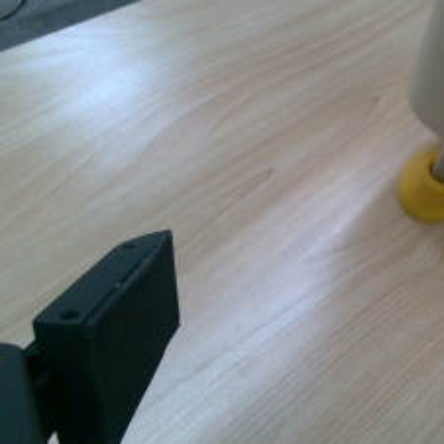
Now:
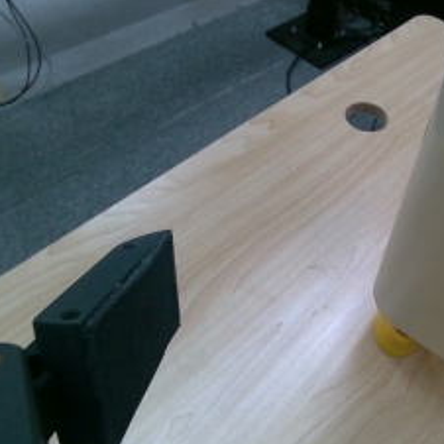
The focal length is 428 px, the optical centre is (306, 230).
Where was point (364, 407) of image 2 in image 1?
[379, 277]
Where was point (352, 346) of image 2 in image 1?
[367, 204]
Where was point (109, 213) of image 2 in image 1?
[62, 34]
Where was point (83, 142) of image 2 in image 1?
hidden
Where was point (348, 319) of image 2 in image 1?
[363, 173]
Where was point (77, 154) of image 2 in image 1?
hidden
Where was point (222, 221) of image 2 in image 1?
[208, 55]
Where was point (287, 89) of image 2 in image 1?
hidden
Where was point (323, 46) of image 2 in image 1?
out of view
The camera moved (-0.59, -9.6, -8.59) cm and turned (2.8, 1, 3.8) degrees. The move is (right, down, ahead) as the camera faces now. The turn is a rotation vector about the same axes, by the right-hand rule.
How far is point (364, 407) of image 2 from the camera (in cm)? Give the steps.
Same point in image 1: (379, 277)
Lens distortion: small
With the camera's turn undone = (379, 277) rotated by (-2.8, -1, -3.8) degrees = (375, 293)
Disparity in y = 293 - 407 = -114 px
Pixels from centre = 293 - 230 = 63 px
Depth = (focal length * move down - pixels from centre * move ahead) / disparity = (428 * (-9.6) - 63 * (-8.59)) / (-114) = (-4108.8 - (-541.17)) / (-114) = -3567.63 / (-114) = 31.3 cm
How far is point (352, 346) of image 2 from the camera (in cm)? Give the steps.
Same point in image 1: (367, 204)
Lens distortion: small
With the camera's turn undone = (367, 204) rotated by (-2.8, -1, -3.8) degrees = (358, 221)
Disparity in y = 221 - 346 = -125 px
Pixels from centre = 221 - 230 = -9 px
Depth = (focal length * move down - pixels from centre * move ahead) / disparity = (428 * (-9.6) - (-9) * (-8.59)) / (-125) = (-4108.8 - 77.31) / (-125) = -4186.11 / (-125) = 33.5 cm
